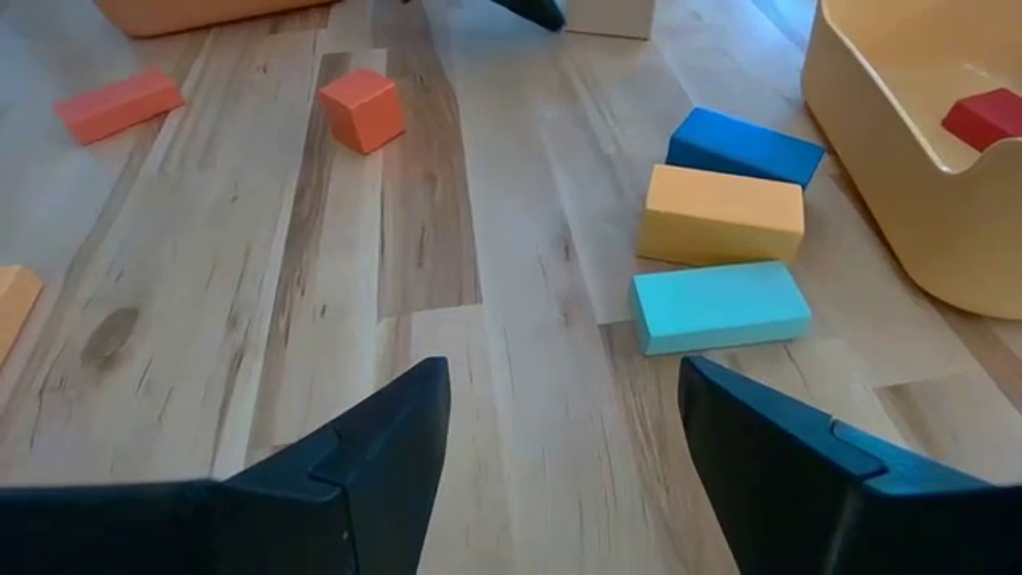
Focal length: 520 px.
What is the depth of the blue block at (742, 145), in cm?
21.8
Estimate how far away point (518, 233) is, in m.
0.240
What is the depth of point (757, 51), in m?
0.334
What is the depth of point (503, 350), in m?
0.201
